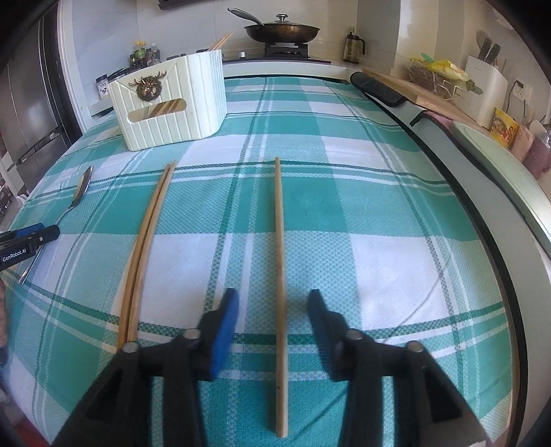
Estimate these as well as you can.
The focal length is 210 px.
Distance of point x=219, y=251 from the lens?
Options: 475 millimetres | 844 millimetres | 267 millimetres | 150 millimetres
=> 150 millimetres
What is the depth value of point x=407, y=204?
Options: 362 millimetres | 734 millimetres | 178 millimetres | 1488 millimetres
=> 178 millimetres
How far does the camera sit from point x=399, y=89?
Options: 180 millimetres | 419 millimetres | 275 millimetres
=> 275 millimetres
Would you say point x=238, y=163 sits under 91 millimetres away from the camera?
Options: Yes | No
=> No
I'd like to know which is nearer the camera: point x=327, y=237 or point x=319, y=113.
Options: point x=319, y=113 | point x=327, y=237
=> point x=327, y=237
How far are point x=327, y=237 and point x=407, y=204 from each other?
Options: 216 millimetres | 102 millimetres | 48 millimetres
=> 102 millimetres
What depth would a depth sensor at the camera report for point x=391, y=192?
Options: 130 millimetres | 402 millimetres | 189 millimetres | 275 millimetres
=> 189 millimetres
